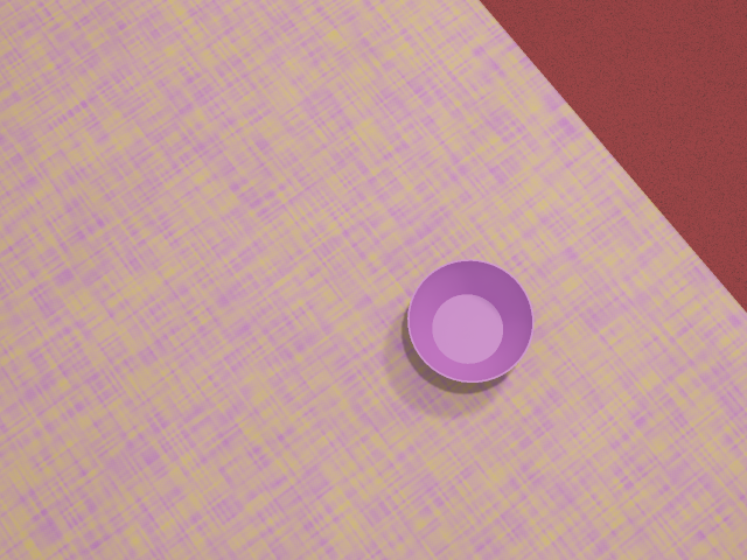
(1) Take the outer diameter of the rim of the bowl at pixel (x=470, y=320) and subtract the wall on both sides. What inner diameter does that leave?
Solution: 8 centimetres
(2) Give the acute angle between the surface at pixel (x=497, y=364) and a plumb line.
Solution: 32°
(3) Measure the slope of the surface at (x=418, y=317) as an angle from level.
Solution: 59°
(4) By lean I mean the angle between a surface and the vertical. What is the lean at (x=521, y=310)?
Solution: 30°
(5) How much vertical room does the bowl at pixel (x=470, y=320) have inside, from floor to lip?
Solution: 3 centimetres
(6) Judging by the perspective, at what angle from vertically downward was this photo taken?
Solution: 15°
